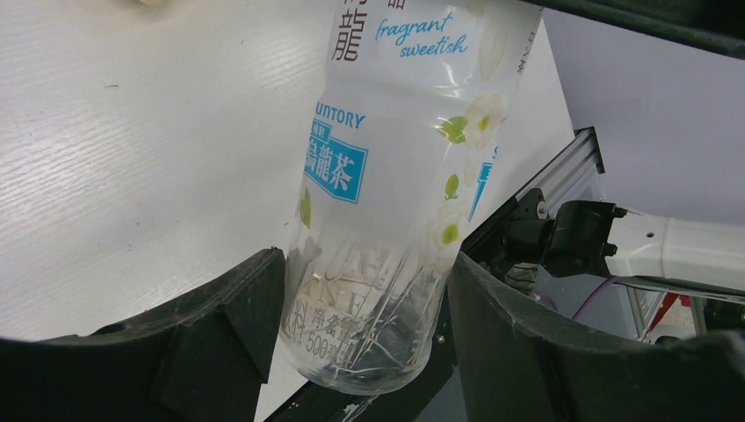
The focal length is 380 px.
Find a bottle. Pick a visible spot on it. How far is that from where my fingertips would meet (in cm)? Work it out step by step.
Where the fingertips would meet: at (365, 257), depth ≈ 14.9 cm
Bottle: at (428, 56), depth ≈ 9.9 cm
Ahead = object depth - fingertip depth = 9.9 - 14.9 = -5.0 cm
Right of the fingertips ≈ 1.8 cm
Down from the fingertips ≈ -5.8 cm
Straight-line distance = √(ahead² + right² + down²) = √((-5.0)² + 1.8² + (-5.8)²) = 7.9 cm
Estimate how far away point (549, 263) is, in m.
0.466
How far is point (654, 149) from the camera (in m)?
0.650
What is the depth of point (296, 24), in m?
0.360
